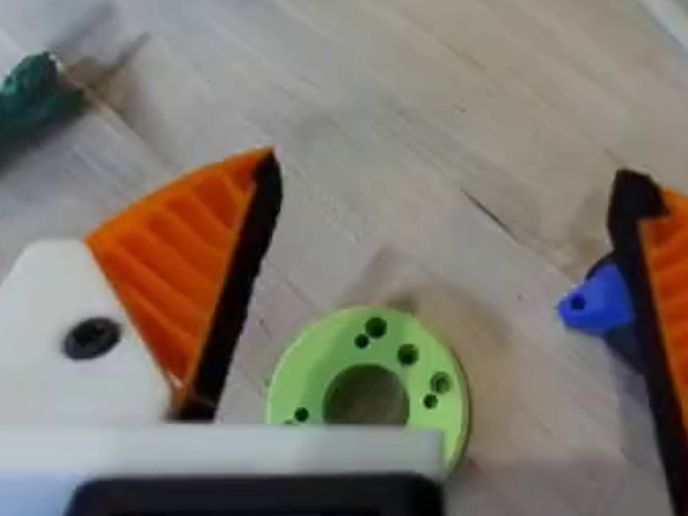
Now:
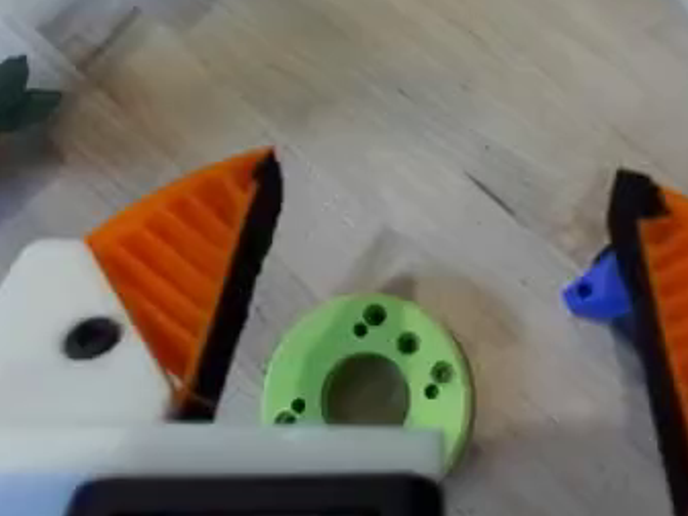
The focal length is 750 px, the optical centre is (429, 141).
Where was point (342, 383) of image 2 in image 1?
[343, 396]
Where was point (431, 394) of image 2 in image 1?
[429, 403]
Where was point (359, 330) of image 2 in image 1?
[360, 342]
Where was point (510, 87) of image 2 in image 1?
[506, 109]
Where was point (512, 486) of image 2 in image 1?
[508, 494]
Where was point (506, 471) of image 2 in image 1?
[502, 480]
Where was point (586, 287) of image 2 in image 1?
[580, 300]
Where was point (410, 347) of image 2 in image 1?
[410, 358]
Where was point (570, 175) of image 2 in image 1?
[563, 194]
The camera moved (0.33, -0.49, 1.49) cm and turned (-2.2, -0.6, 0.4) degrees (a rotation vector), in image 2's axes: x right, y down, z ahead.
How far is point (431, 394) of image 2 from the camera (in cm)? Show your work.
Match in image 1: (429, 403)
Lens distortion: small
Without the rotation = (429, 403) rotated by (2.2, 0.6, -0.4) degrees = (439, 371)
Disparity in y = 371 - 394 = -23 px
Pixels from centre = 371 - 141 = 230 px
Depth = (focal length · move down - pixels from centre · move ahead) / disparity = (750 · (-0.49) - 230 · 1.49) / (-23) = (-367.5 - 342.7) / (-23) = -710.2 / (-23) = 30.9 cm
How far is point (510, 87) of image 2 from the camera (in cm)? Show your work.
Match in image 1: (506, 109)
Lens distortion: small
Without the rotation = (506, 109) rotated by (2.2, 0.6, -0.4) degrees = (514, 79)
Disparity in y = 79 - 87 = -8 px, too small to triangulate
Depth by eye ≈ 38.1 cm
